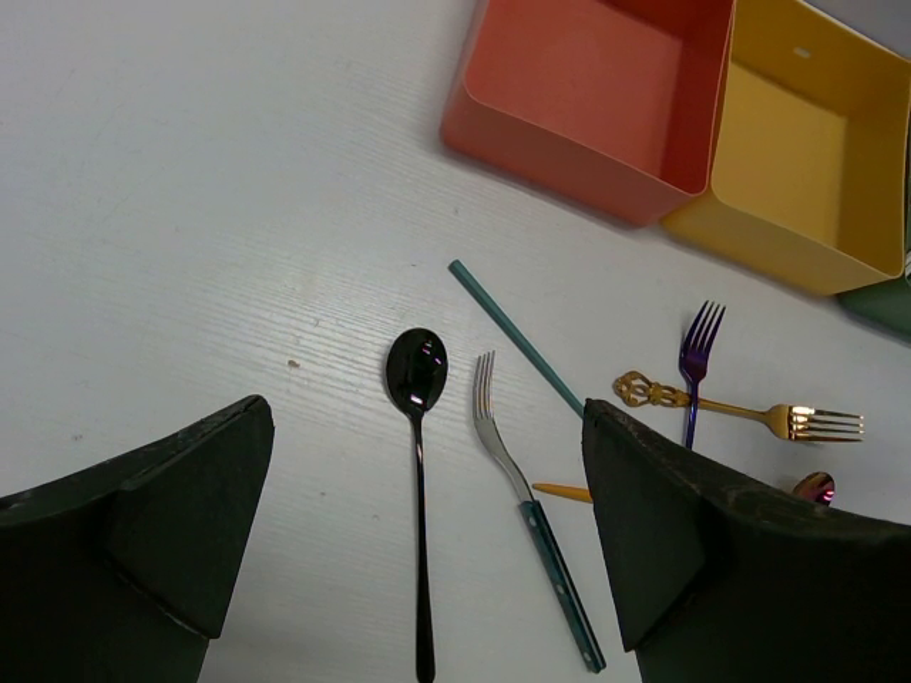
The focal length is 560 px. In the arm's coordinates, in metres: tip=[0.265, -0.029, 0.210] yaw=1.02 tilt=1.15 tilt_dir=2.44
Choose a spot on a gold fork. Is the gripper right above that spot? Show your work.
Gold fork: pixel (797, 420)
Going straight down, the gripper lands at: (331, 449)
Gap right in the image ~ 0.357 m
Gap up in the image ~ 0.030 m
Image right, in the arm's axes = (cos(yaw), sin(yaw)) = (cos(1.02), sin(1.02)) = (0.523, 0.852)
Image up, in the arm's axes = (-sin(yaw), cos(yaw)) = (-0.852, 0.523)
Move = gap right * image right + gap up * image up = 0.357 * (0.523, 0.852) + 0.030 * (-0.852, 0.523) = (0.161, 0.320) m
Target = tip + move = (0.265, -0.029) + (0.161, 0.320) = (0.426, 0.291) m
Length of the move = sqrt(0.161**2 + 0.320**2) = 0.358 m
Lined up (within 0.02 m)? 0.358 >= 0.02, so no
